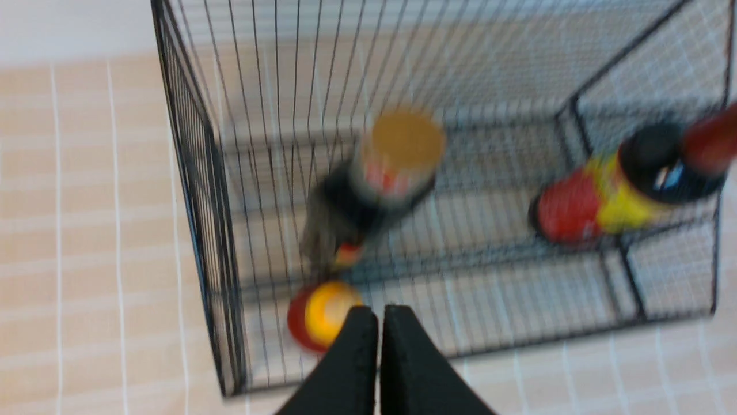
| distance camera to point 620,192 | 34cm |
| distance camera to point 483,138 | 55cm |
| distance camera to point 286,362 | 45cm |
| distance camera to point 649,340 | 51cm |
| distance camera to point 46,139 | 48cm |
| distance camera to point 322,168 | 51cm |
